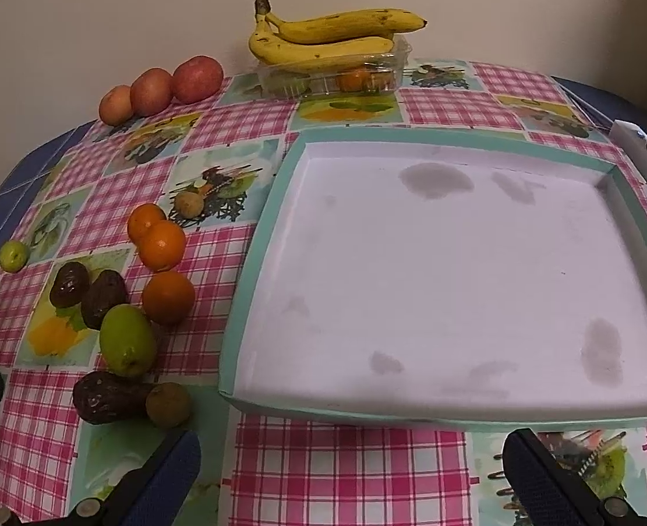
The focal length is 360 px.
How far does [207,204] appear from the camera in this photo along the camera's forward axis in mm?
303

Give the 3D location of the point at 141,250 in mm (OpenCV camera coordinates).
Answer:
(-135, -14, 243)

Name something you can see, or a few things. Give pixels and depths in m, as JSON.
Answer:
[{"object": "teal tray", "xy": [637, 226], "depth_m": 0.209}]

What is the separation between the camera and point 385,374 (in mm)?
181

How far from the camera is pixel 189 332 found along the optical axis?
0.22 m

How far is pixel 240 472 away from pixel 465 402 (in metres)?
0.12

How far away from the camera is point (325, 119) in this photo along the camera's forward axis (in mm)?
352

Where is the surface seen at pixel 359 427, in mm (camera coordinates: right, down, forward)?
(18, 83, 167)

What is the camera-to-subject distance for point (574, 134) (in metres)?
0.31

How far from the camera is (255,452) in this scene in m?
0.17

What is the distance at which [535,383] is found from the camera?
0.16 metres

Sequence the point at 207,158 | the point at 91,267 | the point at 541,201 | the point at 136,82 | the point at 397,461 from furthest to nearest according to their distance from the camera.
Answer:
the point at 136,82 → the point at 207,158 → the point at 91,267 → the point at 541,201 → the point at 397,461

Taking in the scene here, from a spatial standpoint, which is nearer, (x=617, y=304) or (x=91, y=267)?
(x=617, y=304)

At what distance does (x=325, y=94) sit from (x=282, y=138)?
0.360 ft

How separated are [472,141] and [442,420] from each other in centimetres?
22.9

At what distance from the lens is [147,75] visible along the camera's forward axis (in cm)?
45.1

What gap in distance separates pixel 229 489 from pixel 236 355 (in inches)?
2.82

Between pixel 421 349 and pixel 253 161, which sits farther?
pixel 253 161
